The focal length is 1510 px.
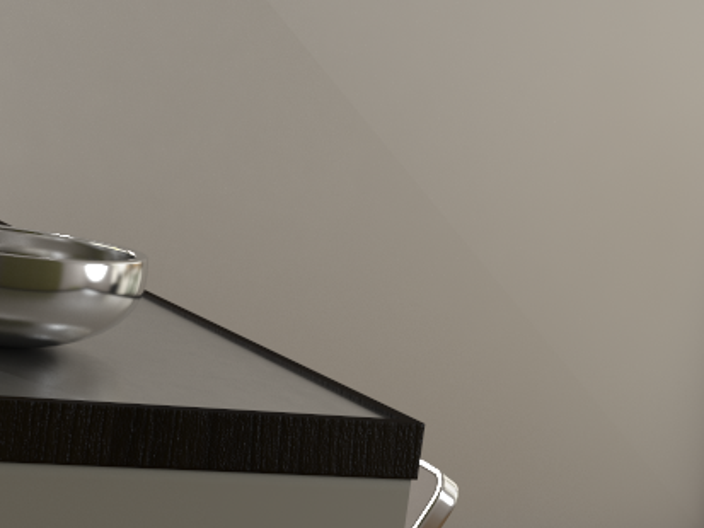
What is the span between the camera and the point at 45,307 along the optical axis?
56.4 inches

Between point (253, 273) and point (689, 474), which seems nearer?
point (253, 273)

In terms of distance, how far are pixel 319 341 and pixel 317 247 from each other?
33 cm

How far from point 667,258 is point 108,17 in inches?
93.6

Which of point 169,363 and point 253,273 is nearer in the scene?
point 169,363

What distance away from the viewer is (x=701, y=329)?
599cm

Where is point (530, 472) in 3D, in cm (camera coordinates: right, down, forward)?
(65, 76, 572)

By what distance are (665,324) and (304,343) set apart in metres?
1.51

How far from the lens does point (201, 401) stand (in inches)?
54.8

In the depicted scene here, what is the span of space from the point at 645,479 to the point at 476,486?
0.74m

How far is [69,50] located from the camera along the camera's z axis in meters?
4.72

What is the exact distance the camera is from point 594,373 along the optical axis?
19.0 ft

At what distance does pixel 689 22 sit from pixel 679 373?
4.39 feet

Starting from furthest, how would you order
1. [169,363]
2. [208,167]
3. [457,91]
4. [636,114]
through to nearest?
[636,114]
[457,91]
[208,167]
[169,363]

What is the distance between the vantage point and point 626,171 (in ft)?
18.8

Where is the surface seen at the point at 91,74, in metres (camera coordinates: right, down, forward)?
(-0.83, -0.61, 4.77)

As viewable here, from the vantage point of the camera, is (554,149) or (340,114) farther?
(554,149)

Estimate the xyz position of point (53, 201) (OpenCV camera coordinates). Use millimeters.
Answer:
(-952, -197, 4769)

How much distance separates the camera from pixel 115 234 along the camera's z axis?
488 cm

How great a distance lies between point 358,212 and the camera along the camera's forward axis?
17.3 feet

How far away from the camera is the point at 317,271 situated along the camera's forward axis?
17.1 feet

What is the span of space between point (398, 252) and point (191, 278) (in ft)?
2.54

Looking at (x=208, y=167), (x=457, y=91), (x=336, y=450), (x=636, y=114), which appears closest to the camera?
(x=336, y=450)
